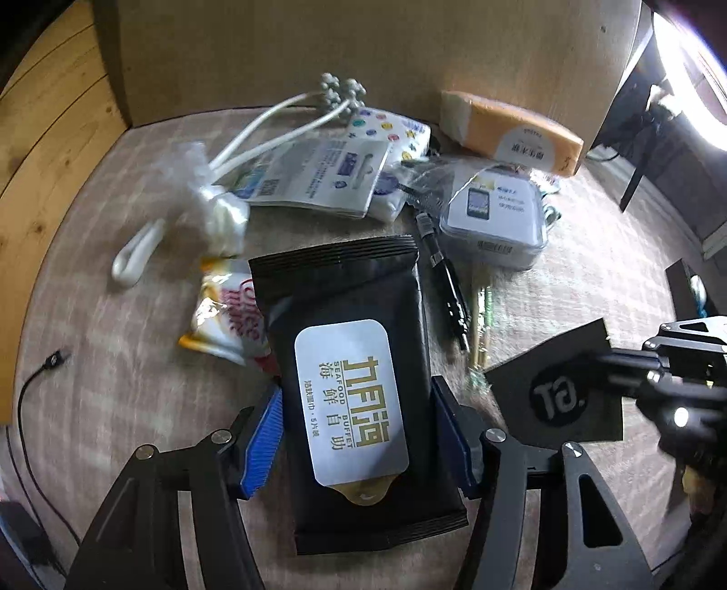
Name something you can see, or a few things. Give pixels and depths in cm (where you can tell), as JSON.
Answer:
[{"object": "black wet-wipe pack", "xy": [350, 386], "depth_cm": 11.0}, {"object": "cardboard box", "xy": [364, 55]}]

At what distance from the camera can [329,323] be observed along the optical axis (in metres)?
0.12

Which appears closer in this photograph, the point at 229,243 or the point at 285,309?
the point at 285,309

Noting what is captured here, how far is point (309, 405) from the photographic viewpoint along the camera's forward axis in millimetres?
107

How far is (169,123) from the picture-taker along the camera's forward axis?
0.679ft

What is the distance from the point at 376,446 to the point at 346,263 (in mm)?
78

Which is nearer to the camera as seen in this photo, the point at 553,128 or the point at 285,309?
the point at 285,309

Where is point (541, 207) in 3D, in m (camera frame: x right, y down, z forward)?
(0.128, -0.068, 0.157)

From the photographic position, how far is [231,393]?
0.418 ft

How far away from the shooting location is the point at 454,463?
0.08 m

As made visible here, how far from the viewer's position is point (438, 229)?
153 mm

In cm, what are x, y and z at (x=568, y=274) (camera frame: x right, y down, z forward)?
(17.2, -2.5, 18.1)

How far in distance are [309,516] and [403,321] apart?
9.6cm

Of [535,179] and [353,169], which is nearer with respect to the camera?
[353,169]

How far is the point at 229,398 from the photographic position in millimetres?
126

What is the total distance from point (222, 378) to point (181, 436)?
0.139 ft

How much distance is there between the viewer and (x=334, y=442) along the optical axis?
4.01 inches

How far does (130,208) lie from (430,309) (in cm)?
24.3
